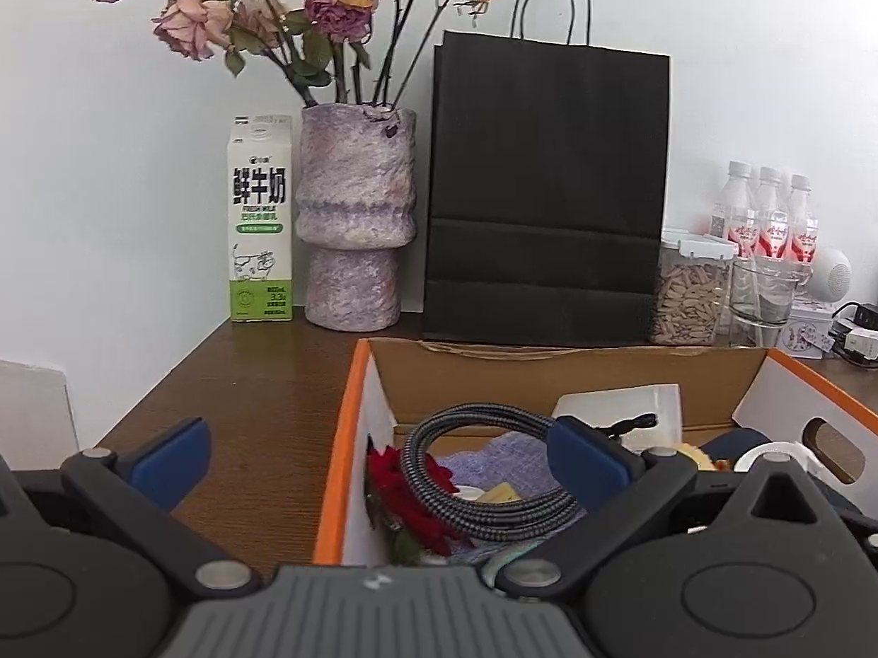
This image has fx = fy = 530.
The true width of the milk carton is 2.8 inches.
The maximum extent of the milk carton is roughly 9.3 inches.
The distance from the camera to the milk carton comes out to 22.7 inches.
